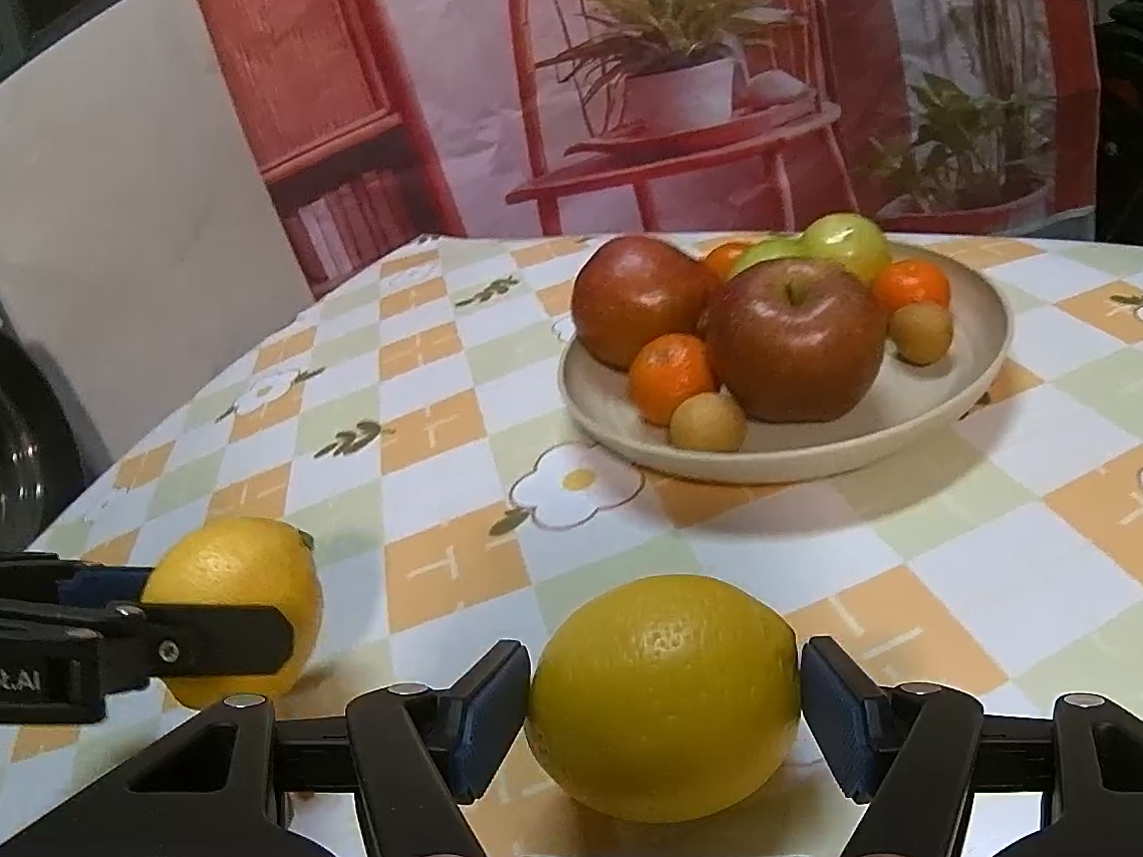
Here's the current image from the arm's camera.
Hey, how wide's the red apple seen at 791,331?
roughly 65 mm
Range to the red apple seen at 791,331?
Roughly 254 mm.
